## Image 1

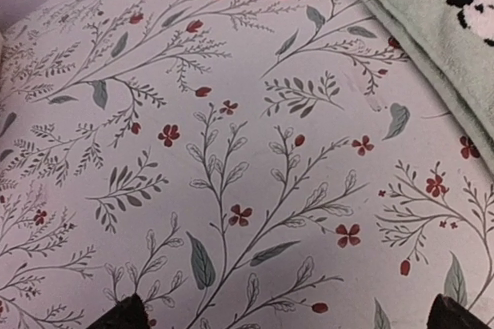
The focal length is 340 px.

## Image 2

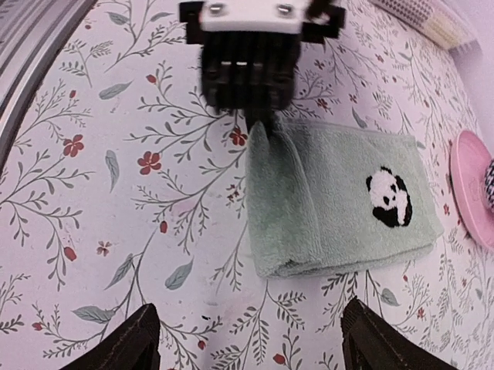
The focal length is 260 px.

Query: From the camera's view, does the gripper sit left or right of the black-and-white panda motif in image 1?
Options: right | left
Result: left
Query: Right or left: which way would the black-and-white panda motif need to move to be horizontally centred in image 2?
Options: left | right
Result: left
